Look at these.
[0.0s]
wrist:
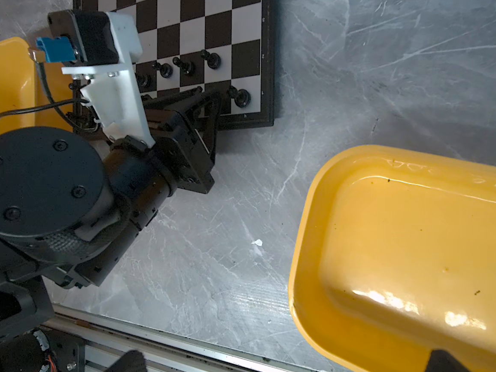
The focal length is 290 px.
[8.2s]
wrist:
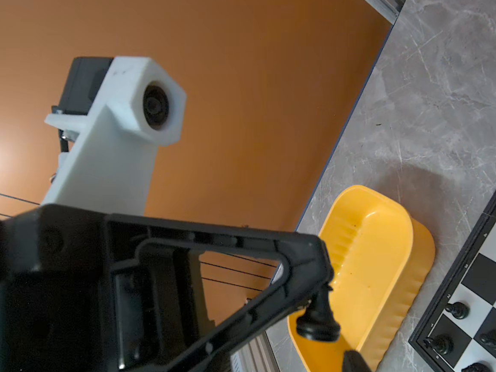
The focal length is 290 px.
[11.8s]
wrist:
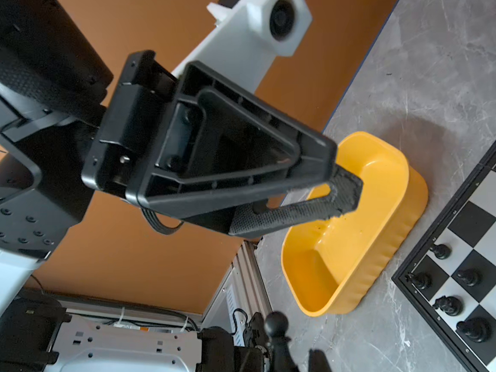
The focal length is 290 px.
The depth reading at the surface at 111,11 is 541 millimetres.
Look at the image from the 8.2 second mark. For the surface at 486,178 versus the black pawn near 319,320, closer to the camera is the black pawn near 319,320.
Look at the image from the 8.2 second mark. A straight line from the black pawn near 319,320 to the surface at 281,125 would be 567 millimetres long.
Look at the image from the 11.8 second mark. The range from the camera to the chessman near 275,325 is 90 millimetres.
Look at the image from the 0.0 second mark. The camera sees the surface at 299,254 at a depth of 237 millimetres.
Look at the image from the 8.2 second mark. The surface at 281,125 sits 636 millimetres from the camera.
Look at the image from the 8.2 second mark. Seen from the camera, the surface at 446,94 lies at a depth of 387 millimetres.
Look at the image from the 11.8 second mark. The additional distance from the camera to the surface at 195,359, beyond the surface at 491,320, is 223 millimetres.
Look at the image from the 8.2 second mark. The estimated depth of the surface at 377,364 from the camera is 342 millimetres.
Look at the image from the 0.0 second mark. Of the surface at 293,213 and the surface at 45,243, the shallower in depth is the surface at 45,243.
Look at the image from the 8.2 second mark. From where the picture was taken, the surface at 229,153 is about 633 millimetres away.
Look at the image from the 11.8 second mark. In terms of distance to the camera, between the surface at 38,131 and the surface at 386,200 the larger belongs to the surface at 386,200.
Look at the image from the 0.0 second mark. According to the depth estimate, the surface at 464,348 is 222 millimetres from the camera.
